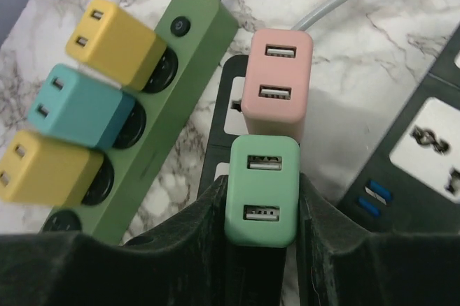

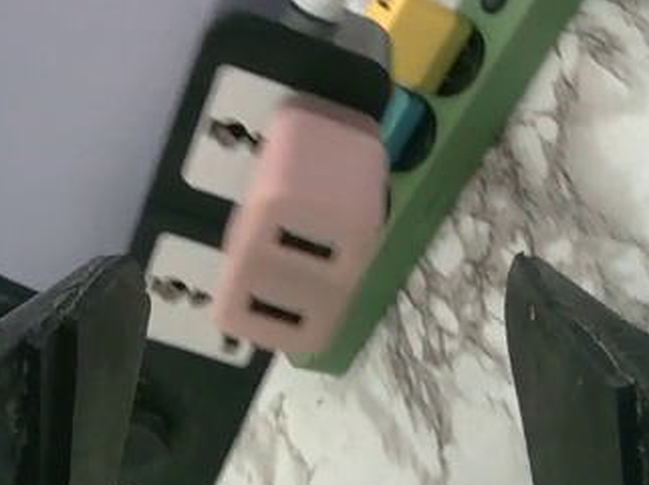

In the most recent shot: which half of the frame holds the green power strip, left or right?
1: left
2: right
2: right
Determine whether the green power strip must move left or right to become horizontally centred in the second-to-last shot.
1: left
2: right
2: right
